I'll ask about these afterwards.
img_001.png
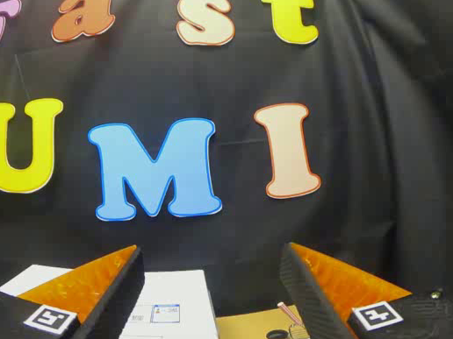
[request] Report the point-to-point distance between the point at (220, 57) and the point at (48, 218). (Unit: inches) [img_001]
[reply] Approx. 28.9 in
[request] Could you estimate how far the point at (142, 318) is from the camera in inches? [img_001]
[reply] Approx. 15.2 in
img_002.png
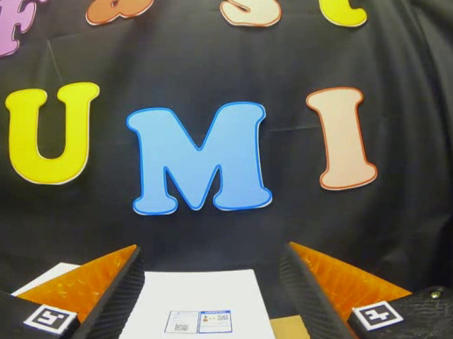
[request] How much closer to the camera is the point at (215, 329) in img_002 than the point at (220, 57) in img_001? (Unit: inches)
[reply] 17.6 in
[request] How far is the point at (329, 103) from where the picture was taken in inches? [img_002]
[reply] Approx. 27.5 in
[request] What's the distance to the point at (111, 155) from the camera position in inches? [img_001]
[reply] Approx. 28.5 in
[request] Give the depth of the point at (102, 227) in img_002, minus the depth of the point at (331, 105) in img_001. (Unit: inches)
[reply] -4.9 in
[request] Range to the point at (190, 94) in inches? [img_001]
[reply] Approx. 29.9 in
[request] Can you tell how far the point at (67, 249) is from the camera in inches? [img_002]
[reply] Approx. 26.7 in
